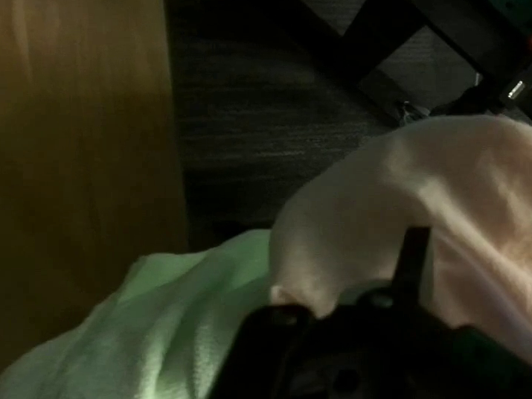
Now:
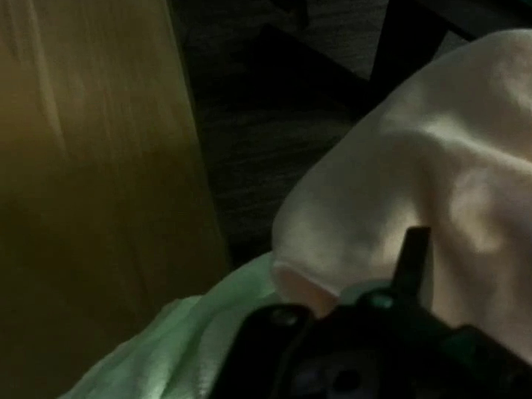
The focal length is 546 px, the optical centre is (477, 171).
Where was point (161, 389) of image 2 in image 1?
[157, 372]
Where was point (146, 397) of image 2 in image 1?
[144, 380]
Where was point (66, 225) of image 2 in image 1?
[30, 159]
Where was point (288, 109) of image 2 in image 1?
[251, 45]
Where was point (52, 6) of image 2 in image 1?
out of view
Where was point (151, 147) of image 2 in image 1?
[122, 89]
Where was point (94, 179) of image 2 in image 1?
[59, 112]
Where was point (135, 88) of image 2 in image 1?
[113, 27]
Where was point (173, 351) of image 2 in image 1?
[165, 334]
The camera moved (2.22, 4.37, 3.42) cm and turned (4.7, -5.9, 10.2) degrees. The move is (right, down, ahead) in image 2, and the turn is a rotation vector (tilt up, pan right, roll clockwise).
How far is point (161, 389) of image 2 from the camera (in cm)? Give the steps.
In image 1: (157, 372)
Lens distortion: small
Corrected for the turn = (157, 372) rotated by (-4.7, 5.9, -10.2) degrees = (261, 461)
Disparity in x = 261 - 161 = 100 px
Pixels from centre = 261 - 477 = -216 px
Depth = (focal length * move right - pixels from centre * move ahead) / disparity = (546 * 2.22 - (-216) * 3.42) / 100 = (1212.12 - (-738.72)) / 100 = 1950.84 / 100 = 19.5 cm
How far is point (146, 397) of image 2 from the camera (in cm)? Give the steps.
In image 1: (144, 380)
Lens distortion: small
Corrected for the turn = (144, 380) rotated by (-4.7, 5.9, -10.2) degrees = (250, 471)
Disparity in x = 250 - 146 = 104 px
Pixels from centre = 250 - 477 = -227 px
Depth = (focal length * move right - pixels from centre * move ahead) / disparity = (546 * 2.22 - (-227) * 3.42) / 104 = (1212.12 - (-776.34)) / 104 = 1988.46 / 104 = 19.1 cm
